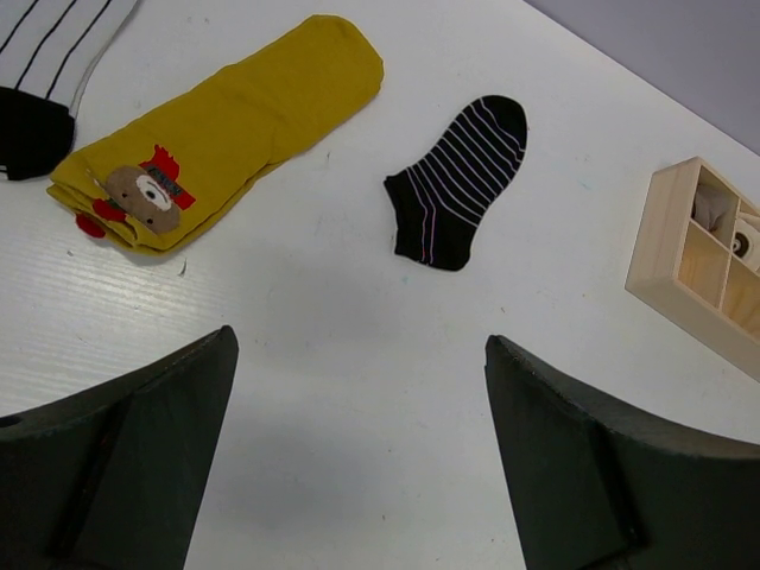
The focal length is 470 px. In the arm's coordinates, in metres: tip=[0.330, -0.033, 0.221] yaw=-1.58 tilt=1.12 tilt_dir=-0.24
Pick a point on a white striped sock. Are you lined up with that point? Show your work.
White striped sock: at (54, 54)
Going straight down, the gripper lands at: (248, 361)
Error right in the image ~ -0.142 m
Error up in the image ~ 0.200 m
Image right, in the arm's axes = (cos(yaw), sin(yaw)) = (cos(-1.58), sin(-1.58)) = (-0.009, -1.000)
Image up, in the arm's axes = (-sin(yaw), cos(yaw)) = (1.000, -0.009)
Move = error right * image right + error up * image up = -0.142 * (-0.009, -1.000) + 0.200 * (1.000, -0.009) = (0.201, 0.140) m
New position = tip + move = (0.330, -0.033) + (0.201, 0.140) = (0.531, 0.107) m
Distance to move = sqrt(0.201**2 + 0.140**2) = 0.245 m
Lined up (within 0.02 m)? 0.245 >= 0.02, so no
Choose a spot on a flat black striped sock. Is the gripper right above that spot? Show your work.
Flat black striped sock: at (457, 178)
Going straight down, the gripper lands at: (248, 361)
Error right in the image ~ 0.176 m
Error up in the image ~ 0.171 m
Image right, in the arm's axes = (cos(yaw), sin(yaw)) = (cos(-1.58), sin(-1.58)) = (-0.009, -1.000)
Image up, in the arm's axes = (-sin(yaw), cos(yaw)) = (1.000, -0.009)
Move = error right * image right + error up * image up = 0.176 * (-0.009, -1.000) + 0.171 * (1.000, -0.009) = (0.169, -0.178) m
New position = tip + move = (0.330, -0.033) + (0.169, -0.178) = (0.499, -0.211) m
Distance to move = sqrt(0.169**2 + (-0.178)**2) = 0.245 m
Lined up (within 0.02 m)? 0.245 >= 0.02, so no
